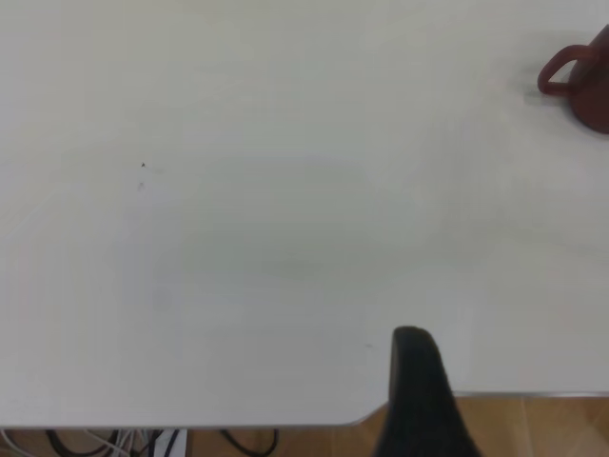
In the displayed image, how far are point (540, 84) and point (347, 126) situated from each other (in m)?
0.190

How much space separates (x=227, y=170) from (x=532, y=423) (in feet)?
4.171

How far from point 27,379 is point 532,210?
17.87 inches

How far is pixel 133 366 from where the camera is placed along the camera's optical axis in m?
0.472

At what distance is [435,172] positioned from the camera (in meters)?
0.552

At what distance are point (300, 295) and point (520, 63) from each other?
13.38 inches

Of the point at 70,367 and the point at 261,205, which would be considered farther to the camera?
the point at 261,205

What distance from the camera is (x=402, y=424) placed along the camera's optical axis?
9.0 cm

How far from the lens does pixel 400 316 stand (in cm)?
49.3

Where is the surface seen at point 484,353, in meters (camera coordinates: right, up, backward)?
(0.143, -0.097, -0.481)

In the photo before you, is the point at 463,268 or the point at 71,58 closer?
the point at 463,268

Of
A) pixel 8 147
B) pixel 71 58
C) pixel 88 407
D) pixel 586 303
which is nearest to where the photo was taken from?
pixel 88 407

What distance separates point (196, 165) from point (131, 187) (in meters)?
0.062

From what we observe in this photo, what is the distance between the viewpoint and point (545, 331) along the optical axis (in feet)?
1.606

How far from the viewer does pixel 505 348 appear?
48.3 cm

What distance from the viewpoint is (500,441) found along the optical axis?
1.482 m

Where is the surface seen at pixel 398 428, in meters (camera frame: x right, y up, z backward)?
(0.013, -0.029, -0.088)

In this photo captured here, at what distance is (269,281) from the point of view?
0.504m

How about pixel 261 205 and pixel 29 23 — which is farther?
pixel 29 23

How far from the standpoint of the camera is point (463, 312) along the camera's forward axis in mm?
495

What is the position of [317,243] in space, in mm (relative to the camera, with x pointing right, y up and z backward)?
(6, -7, -519)

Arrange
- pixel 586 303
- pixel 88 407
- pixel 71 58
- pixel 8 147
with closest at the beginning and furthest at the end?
1. pixel 88 407
2. pixel 586 303
3. pixel 8 147
4. pixel 71 58

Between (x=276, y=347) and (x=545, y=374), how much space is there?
0.219m
